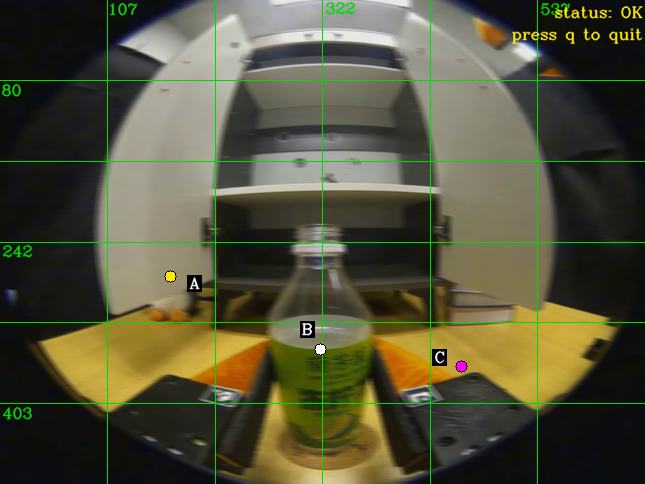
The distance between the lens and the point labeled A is 24.1 cm.
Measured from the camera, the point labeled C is 23.1 cm away.
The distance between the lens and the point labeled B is 8.6 cm.
